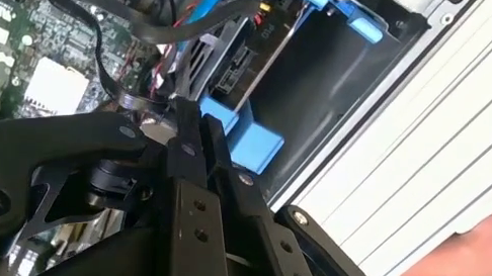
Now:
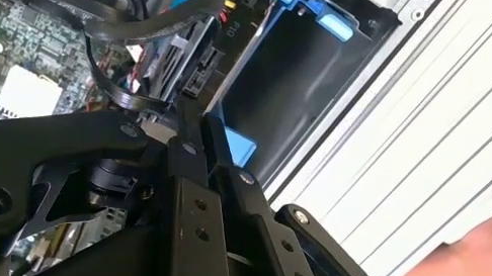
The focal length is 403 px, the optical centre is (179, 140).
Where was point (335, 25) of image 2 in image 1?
[366, 28]
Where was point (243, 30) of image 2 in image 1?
[277, 32]
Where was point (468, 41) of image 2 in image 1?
[488, 37]
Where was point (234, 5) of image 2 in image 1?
[269, 8]
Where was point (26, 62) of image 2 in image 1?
[54, 54]
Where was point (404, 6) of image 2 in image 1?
[434, 11]
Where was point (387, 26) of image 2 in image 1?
[415, 28]
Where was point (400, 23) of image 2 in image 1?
[429, 27]
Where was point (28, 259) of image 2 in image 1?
[53, 243]
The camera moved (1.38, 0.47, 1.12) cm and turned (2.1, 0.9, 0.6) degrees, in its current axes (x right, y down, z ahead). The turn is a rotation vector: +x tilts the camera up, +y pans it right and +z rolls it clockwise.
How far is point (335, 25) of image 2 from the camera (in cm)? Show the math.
In image 1: (366, 28)
Lens distortion: small
With the camera's turn undone = (366, 28) rotated by (-2.1, -0.9, -0.6) degrees = (356, 43)
Disparity in x = 356 - 335 = 21 px
Pixels from centre = 356 - 179 = 177 px
Depth = (focal length × move right - pixels from centre × move ahead) / disparity = (403 × 1.38 - 177 × 1.12) / 21 = (556.14 - 198.24) / 21 = 357.9 / 21 = 17.0 cm
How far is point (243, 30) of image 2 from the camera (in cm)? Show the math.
In image 1: (277, 32)
Lens distortion: small
With the camera's turn undone = (277, 32) rotated by (-2.1, -0.9, -0.6) degrees = (268, 47)
Disparity in x = 268 - 243 = 25 px
Pixels from centre = 268 - 179 = 89 px
Depth = (focal length × move right - pixels from centre × move ahead) / disparity = (403 × 1.38 - 89 × 1.12) / 25 = (556.14 - 99.68) / 25 = 456.46 / 25 = 18.3 cm
